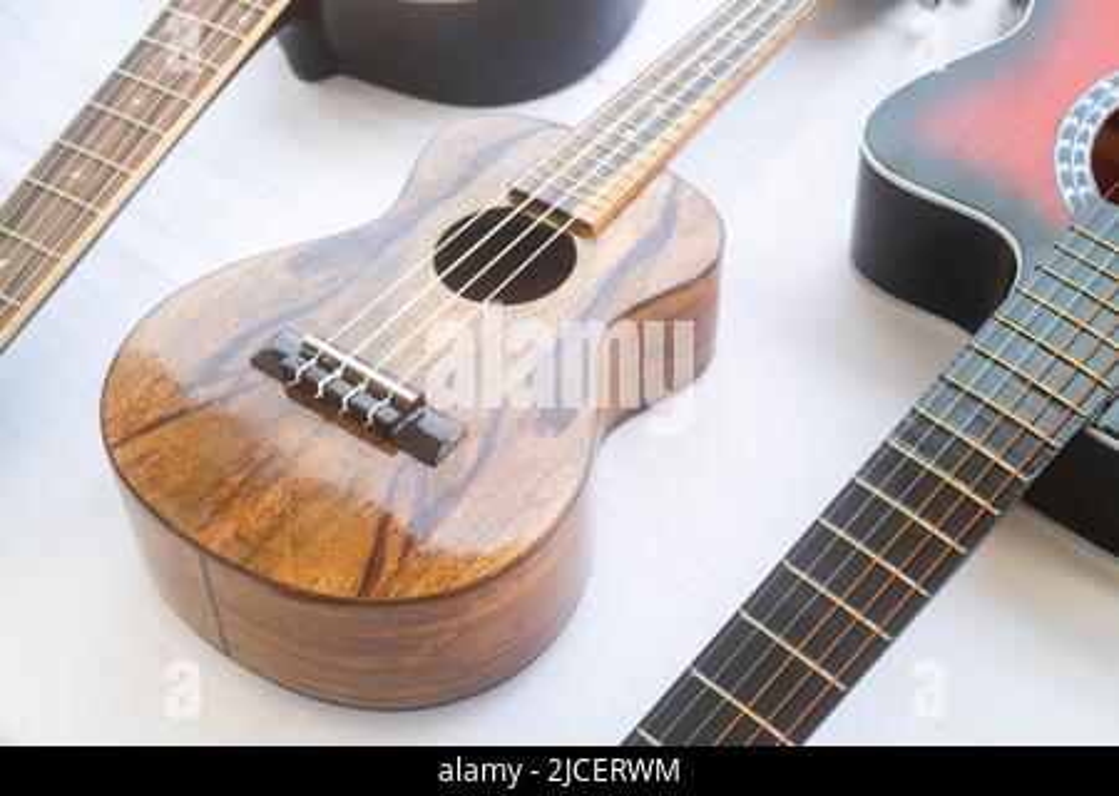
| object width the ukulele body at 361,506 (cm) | 19.4 |
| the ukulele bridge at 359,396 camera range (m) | 0.915 |
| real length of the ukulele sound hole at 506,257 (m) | 0.061 |
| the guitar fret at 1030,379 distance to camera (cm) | 93.1 |
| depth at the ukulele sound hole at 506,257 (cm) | 100.1 |
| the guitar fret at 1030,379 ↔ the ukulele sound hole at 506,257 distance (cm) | 23.4 |
